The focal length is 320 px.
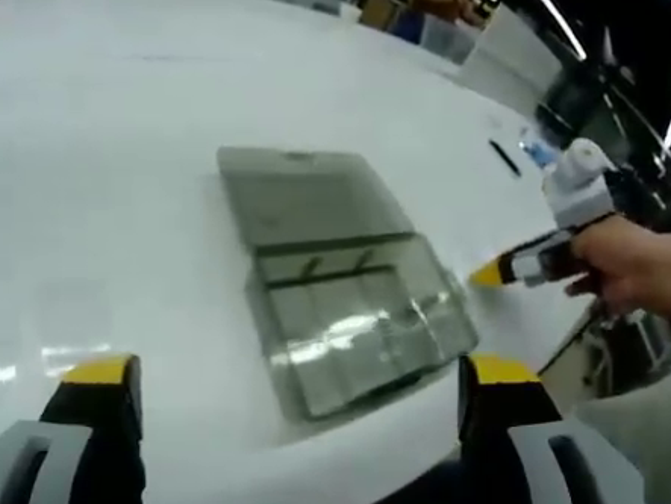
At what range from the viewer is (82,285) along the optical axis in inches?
6.96

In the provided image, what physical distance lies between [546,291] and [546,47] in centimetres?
127.4

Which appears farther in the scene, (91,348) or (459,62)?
(459,62)

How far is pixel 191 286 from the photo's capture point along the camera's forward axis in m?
0.220

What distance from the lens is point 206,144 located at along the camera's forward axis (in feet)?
1.003

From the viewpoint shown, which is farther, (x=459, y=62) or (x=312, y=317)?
(x=459, y=62)

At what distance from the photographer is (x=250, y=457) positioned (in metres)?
0.171

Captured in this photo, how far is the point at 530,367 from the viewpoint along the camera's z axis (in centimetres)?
32.7

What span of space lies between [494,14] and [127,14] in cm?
111.6

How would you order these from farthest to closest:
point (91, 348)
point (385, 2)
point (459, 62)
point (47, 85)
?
point (385, 2)
point (459, 62)
point (47, 85)
point (91, 348)

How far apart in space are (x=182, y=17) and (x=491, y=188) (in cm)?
72.3

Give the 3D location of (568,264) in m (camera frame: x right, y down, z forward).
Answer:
(0.226, 0.018, 0.250)

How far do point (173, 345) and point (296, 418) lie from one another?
3.81 inches

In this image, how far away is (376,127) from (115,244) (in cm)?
40.7

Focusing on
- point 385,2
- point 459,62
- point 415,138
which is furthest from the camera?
point 385,2

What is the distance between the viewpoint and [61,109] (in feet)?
0.789

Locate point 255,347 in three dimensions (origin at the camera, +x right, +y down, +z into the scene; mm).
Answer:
(-55, 69, 217)

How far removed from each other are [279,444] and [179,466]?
68 mm

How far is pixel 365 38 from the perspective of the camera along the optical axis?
86.2cm

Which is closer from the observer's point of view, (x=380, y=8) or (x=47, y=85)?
(x=47, y=85)

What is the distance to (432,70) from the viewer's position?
954 millimetres

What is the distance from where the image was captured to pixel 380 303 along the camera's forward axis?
11.29 inches

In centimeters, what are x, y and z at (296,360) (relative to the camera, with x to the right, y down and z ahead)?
(-2.7, 8.0, 22.4)
